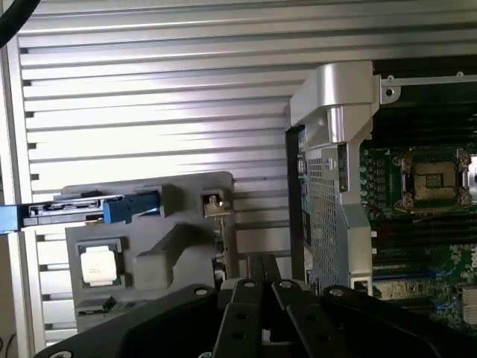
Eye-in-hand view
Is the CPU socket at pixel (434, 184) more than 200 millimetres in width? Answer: nope
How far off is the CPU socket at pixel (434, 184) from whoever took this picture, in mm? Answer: 360 millimetres
